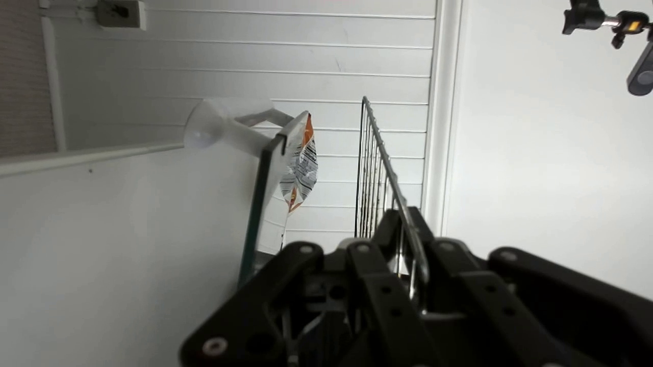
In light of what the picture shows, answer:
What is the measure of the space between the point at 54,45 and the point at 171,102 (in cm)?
36.5

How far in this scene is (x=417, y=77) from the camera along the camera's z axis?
1138mm

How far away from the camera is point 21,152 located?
101.6 centimetres

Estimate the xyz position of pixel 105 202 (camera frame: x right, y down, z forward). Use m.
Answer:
(-0.080, 0.006, 0.134)

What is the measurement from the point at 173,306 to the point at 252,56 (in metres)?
1.04

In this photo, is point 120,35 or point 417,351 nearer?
point 417,351

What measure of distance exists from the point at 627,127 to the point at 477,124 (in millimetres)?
463

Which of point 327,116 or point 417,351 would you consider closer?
point 417,351

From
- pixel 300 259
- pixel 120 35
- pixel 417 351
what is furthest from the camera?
pixel 120 35

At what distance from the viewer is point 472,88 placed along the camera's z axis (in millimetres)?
1131

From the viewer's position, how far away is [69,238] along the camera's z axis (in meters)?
0.12

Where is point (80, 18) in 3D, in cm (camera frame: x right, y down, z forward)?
(-72.5, -48.9, 108.9)

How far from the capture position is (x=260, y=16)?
1.10m

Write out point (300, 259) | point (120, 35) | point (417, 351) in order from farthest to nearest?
point (120, 35), point (300, 259), point (417, 351)

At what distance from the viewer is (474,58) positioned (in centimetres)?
111.4

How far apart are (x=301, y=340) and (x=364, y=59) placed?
1.11 m

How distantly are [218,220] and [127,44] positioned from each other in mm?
1077

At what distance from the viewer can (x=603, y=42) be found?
1.11 metres

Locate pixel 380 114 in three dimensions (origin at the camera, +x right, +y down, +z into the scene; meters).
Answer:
(0.160, -0.222, 1.162)

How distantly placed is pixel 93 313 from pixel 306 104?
3.508 ft

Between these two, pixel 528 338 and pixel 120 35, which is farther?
pixel 120 35

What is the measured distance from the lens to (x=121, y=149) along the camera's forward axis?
0.485ft

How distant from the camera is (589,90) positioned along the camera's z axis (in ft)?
3.73
